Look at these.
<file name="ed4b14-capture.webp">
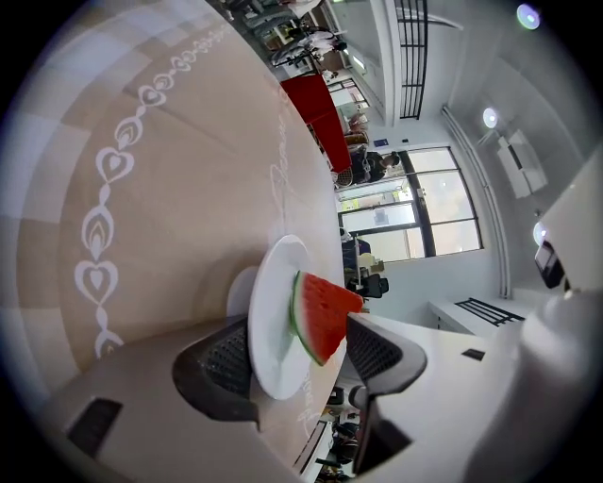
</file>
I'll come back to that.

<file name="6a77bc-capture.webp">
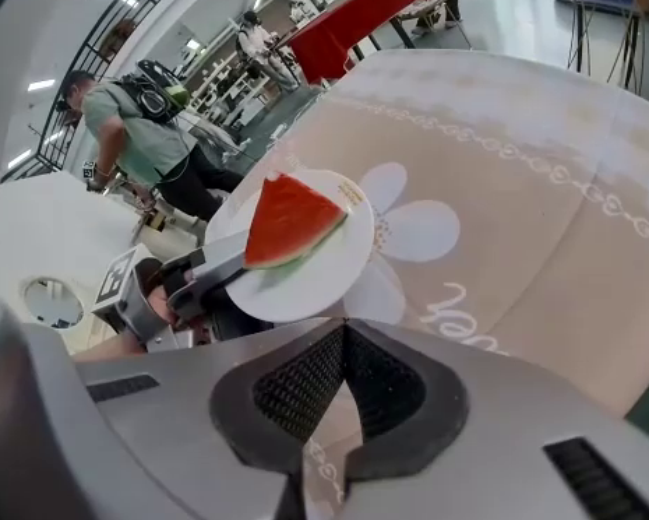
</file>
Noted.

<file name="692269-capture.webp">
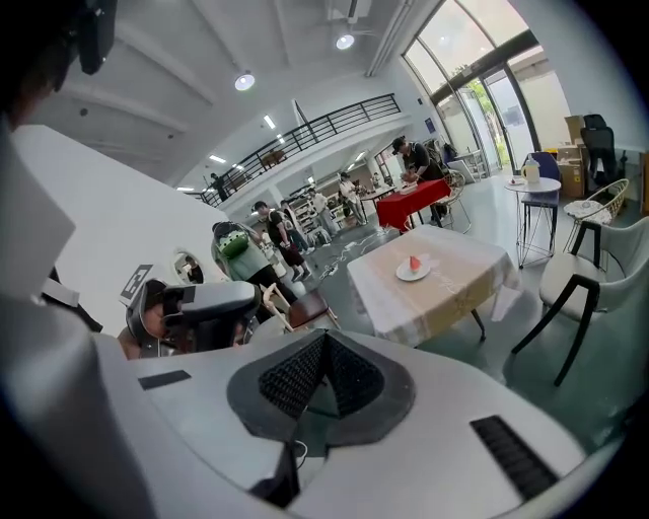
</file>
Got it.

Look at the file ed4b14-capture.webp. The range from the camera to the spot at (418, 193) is 3.32 meters.
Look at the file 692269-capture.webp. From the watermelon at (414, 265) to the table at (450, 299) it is 0.23 meters.
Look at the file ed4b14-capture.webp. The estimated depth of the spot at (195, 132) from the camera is 0.07 meters.
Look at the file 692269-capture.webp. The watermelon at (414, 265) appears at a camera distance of 0.62 meters.
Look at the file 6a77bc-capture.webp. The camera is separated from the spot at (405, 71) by 0.25 meters.
